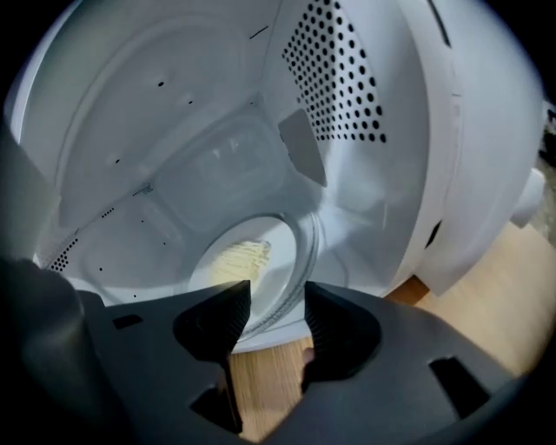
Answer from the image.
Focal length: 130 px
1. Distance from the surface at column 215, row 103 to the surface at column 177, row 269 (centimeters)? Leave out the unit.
28.0
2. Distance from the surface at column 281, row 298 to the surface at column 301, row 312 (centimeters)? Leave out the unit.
2.0
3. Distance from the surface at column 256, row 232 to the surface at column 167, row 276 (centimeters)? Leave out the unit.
17.3
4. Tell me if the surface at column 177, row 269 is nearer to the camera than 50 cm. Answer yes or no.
yes
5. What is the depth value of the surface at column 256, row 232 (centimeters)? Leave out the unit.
16.2
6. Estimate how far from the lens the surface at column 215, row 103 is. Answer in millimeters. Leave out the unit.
157
